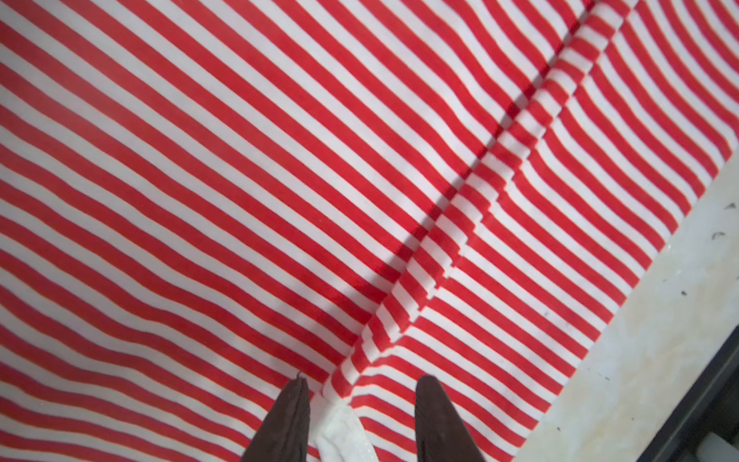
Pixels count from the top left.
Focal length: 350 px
Question: What's the camera's distance to the spot at pixel x=302, y=93?
Answer: ~12 cm

Question: What's the camera's distance to the spot at pixel x=236, y=321?
Answer: ~13 cm

Question: What's the camera's distance to the spot at pixel x=516, y=222?
Answer: ~15 cm

